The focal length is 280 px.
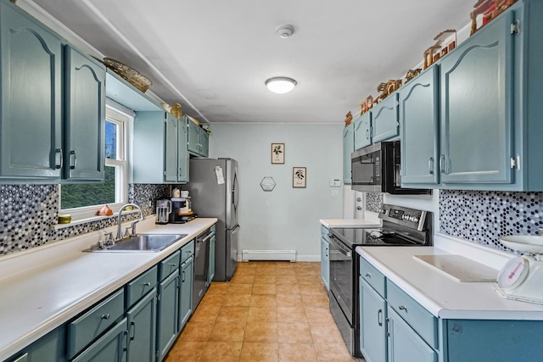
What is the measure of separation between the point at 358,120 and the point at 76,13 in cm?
250

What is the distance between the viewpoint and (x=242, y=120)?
4539mm

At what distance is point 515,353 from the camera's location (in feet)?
3.53

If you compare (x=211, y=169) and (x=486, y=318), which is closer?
(x=486, y=318)

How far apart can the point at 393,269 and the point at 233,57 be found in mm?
1954

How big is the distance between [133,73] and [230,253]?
2.50 meters

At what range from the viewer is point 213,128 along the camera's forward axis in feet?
15.4

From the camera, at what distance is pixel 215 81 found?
9.27 feet

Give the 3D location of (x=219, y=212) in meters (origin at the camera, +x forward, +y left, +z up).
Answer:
(3.78, 0.71, -0.43)

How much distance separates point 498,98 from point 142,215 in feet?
7.79

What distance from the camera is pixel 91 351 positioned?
1188mm

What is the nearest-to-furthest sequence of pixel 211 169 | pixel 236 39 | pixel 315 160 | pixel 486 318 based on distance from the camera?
1. pixel 486 318
2. pixel 236 39
3. pixel 211 169
4. pixel 315 160

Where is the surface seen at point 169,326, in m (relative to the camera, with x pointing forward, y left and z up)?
(2.10, 0.78, -1.11)

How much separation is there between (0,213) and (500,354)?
2.37 metres

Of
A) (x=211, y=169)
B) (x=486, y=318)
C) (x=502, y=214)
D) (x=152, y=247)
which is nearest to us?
(x=486, y=318)

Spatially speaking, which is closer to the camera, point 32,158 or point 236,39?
point 32,158

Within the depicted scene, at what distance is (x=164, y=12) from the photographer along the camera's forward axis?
1.68 metres

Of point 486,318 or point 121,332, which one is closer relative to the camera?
point 486,318

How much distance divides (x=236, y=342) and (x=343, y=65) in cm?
257

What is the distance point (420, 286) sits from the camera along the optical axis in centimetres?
129

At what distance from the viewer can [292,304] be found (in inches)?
121

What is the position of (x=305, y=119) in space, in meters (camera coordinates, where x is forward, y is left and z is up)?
(4.46, -0.54, 0.99)

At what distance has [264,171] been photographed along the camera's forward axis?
4664 mm
